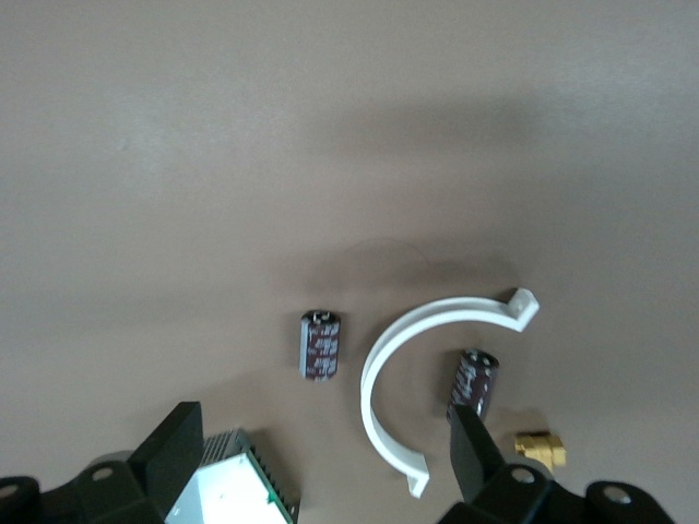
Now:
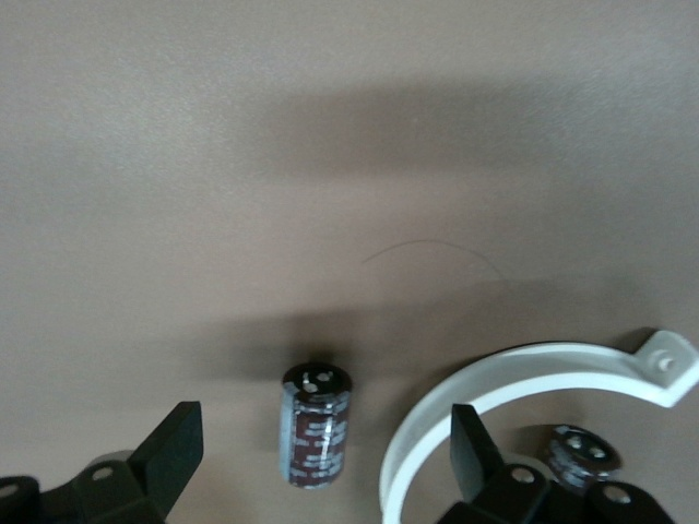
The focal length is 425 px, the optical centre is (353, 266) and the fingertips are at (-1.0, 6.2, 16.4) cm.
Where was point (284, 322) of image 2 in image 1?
[302, 286]
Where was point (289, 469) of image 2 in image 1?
[306, 368]
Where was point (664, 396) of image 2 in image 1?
[517, 325]
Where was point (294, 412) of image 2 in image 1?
[308, 333]
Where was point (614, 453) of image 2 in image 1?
[495, 361]
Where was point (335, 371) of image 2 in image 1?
[331, 314]
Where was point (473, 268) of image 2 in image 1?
[409, 253]
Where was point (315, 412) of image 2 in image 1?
[320, 333]
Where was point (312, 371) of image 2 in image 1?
[318, 314]
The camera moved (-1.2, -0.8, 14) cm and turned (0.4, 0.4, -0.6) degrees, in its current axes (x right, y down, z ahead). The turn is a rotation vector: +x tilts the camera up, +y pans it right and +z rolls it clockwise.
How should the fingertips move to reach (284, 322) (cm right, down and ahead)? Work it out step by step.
In image 1: (302, 286)
Lens distortion: small
Corrected for the turn = (302, 286) rotated by (-0.4, -0.4, 0.6) degrees = (299, 288)
Parallax in y = 288 - 322 = -34 px
Pixels from centre = 288 - 266 = 22 px
Depth = (focal length · move down - pixels from centre · move ahead) / parallax = (425 · (-0.8) - 22 · 14) / (-34) = (-340 - 308) / (-34) = -648 / (-34) = 19.1 cm
Right of the camera = (x - centre x) · depth / focal length = (284 - 353) · 19.1 / 425 = -3.1 cm
Down from the camera = (y - centre y) · depth / focal length = (322 - 266) · 19.1 / 425 = 2.5 cm
From the fingertips = (right, down, depth) - fingertips = (-3.1, 2.5, 19.1) - (-1.0, 6.2, 16.4) = (-2.1, -3.7, 2.7) cm
Is that point where the fingertips would close? no
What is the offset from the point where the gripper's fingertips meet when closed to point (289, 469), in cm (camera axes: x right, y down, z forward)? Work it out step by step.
In image 1: (306, 368)
Lens distortion: small
Corrected for the turn = (306, 368) rotated by (-0.4, -0.4, 0.6) degrees = (302, 371)
Parallax in y = 371 - 469 = -98 px
Pixels from centre = 371 - 266 = 105 px
Depth = (focal length · move down - pixels from centre · move ahead) / parallax = (425 · (-0.8) - 105 · 14) / (-98) = (-340 - 1470) / (-98) = -1810 / (-98) = 18.5 cm
Right of the camera = (x - centre x) · depth / focal length = (289 - 353) · 18.5 / 425 = -2.8 cm
Down from the camera = (y - centre y) · depth / focal length = (469 - 266) · 18.5 / 425 = 8.8 cm
From the fingertips = (right, down, depth) - fingertips = (-2.8, 8.8, 18.5) - (-1.0, 6.2, 16.4) = (-1.8, 2.6, 2.1) cm
Is that point where the fingertips would close? no
